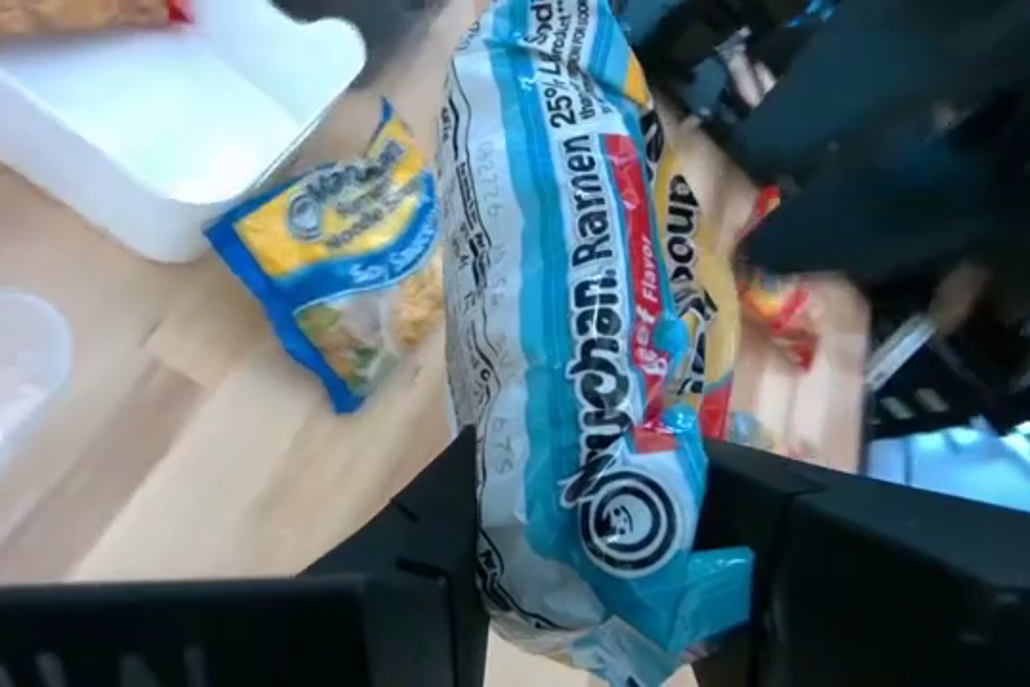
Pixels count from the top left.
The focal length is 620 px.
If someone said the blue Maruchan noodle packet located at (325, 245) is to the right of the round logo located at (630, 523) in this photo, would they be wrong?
yes
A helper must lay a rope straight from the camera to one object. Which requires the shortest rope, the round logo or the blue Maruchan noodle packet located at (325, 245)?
the round logo
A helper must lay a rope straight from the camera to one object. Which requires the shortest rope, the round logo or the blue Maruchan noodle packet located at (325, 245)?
the round logo
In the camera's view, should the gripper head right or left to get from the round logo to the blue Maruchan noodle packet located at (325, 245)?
left
